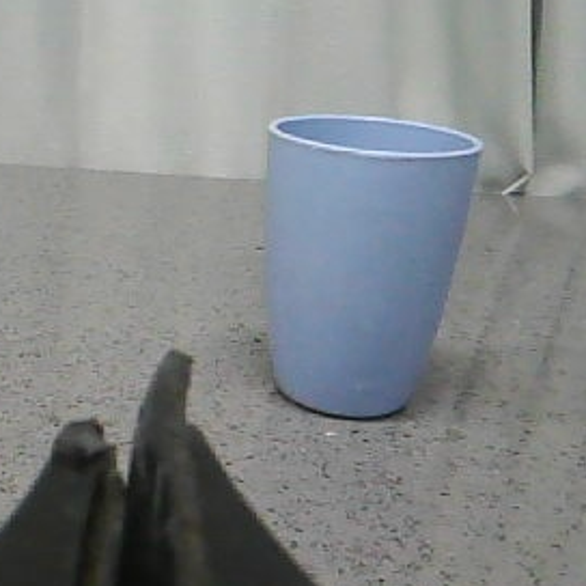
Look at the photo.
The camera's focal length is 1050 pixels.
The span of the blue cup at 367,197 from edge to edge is 6.7 cm.
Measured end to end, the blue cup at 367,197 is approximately 12.2 cm.
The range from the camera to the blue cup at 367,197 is 36.7 cm.
